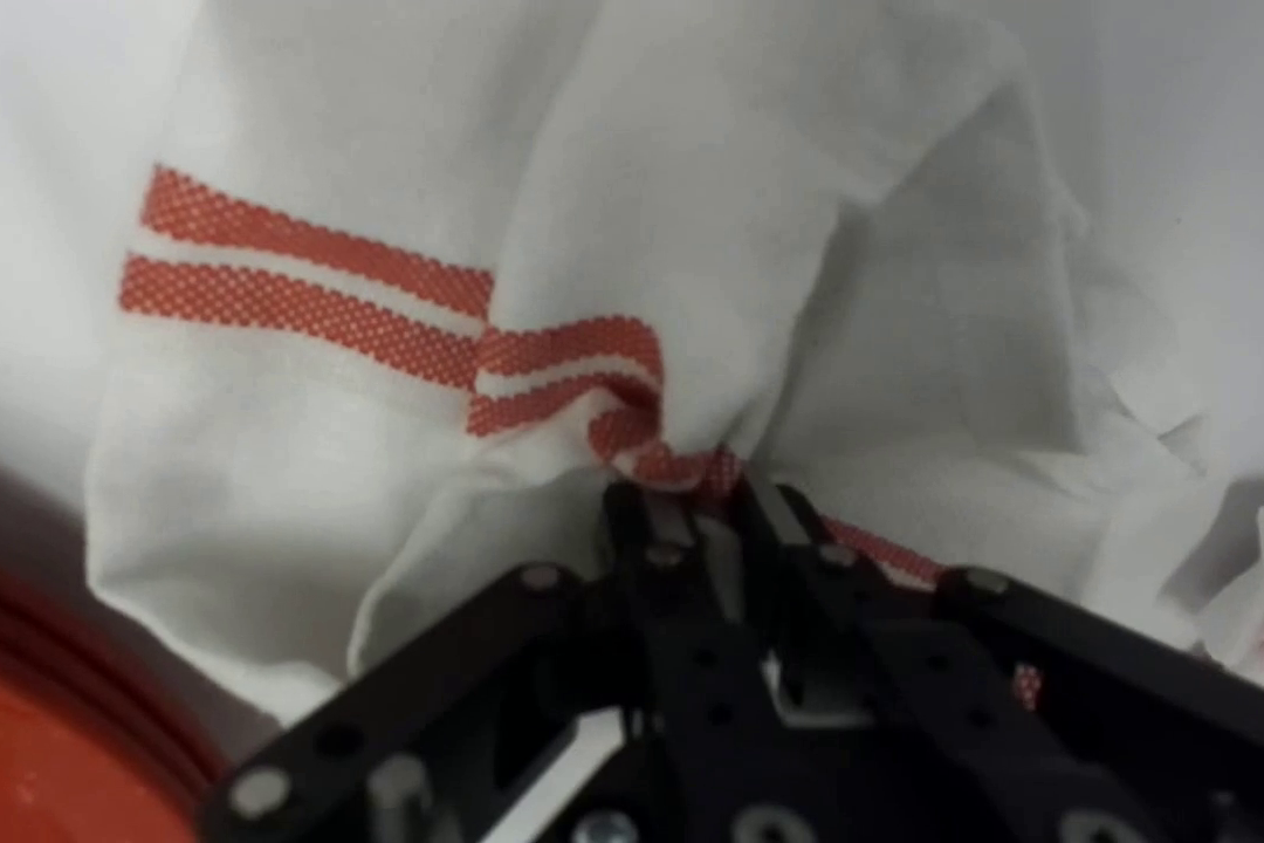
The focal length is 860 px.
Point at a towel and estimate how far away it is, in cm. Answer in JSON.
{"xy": [565, 244], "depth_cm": 14.5}
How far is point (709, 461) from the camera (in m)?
0.16
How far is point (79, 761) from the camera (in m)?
0.16
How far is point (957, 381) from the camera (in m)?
0.16
